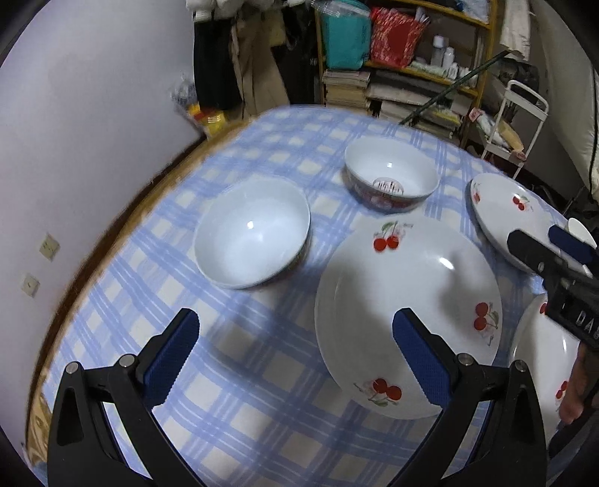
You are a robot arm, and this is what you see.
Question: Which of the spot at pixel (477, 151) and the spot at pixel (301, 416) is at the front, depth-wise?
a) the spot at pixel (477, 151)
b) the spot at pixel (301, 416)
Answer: b)

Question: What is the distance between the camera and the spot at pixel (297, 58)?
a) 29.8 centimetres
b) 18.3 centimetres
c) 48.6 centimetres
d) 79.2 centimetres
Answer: d)

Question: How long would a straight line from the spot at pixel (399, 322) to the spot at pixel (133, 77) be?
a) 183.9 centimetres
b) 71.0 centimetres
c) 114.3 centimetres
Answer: c)

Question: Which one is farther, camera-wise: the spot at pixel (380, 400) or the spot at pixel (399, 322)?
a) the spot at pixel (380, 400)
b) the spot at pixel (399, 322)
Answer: a)

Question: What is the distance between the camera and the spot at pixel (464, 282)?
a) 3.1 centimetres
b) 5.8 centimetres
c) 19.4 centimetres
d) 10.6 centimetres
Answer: c)

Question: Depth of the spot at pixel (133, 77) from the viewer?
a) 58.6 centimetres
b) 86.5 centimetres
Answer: a)

